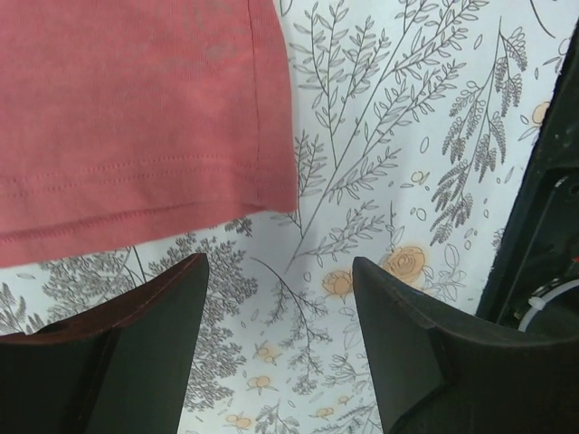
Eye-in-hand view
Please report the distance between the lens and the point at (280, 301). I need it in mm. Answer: 204 mm
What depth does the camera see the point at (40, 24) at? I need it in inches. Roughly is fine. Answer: 5 in
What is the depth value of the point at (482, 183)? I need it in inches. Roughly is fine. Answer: 7 in
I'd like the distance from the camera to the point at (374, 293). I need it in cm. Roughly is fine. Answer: 11 cm
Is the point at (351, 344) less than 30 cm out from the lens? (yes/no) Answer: yes
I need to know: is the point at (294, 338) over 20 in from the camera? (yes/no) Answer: no
